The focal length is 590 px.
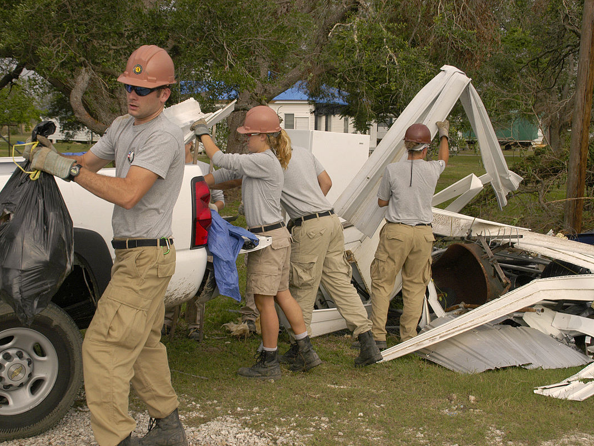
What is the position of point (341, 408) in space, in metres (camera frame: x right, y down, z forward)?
(0.29, 1.22, 3.88)

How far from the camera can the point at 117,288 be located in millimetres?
2961

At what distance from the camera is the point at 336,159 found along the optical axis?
23.4 ft

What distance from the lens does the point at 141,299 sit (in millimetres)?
2987

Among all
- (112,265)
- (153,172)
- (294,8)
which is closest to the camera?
(153,172)

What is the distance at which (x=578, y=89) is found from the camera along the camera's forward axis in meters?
7.58

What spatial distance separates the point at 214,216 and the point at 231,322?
209 centimetres

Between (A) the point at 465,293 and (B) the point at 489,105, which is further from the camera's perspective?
(B) the point at 489,105

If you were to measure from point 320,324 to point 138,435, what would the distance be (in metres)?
2.27

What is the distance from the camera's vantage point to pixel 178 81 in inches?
401

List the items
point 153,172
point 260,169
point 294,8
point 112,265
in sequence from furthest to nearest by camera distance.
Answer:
point 294,8 > point 260,169 > point 112,265 > point 153,172

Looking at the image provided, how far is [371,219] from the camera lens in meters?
5.62

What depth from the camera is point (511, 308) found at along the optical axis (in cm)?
483

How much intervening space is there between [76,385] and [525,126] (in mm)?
10690

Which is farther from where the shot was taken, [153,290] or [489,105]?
[489,105]

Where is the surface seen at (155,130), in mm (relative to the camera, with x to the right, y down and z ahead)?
(-704, -460, 2935)

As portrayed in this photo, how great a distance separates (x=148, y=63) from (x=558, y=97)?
66.2 ft

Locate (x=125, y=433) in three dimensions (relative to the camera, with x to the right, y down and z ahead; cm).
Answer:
(-85, 104, 292)

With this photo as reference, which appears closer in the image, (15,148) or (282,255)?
(15,148)

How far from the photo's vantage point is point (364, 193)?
5.60 m

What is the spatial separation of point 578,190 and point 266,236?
5.07 meters

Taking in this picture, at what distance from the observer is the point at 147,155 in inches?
112

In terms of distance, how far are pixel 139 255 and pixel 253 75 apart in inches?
297
